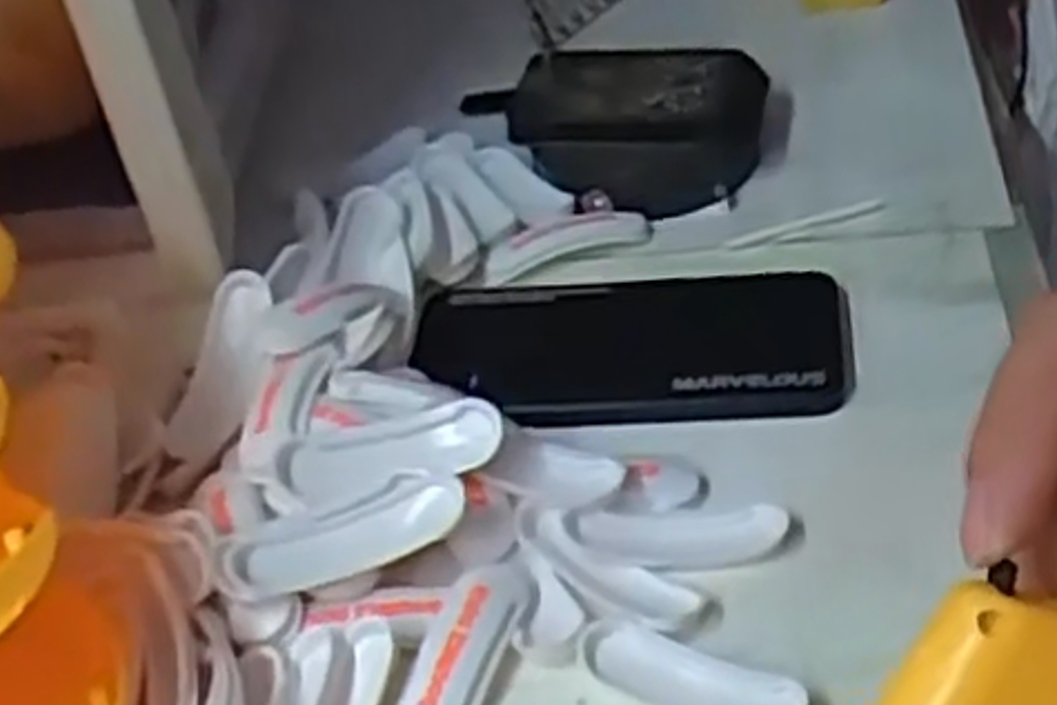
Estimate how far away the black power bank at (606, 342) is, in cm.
51.1
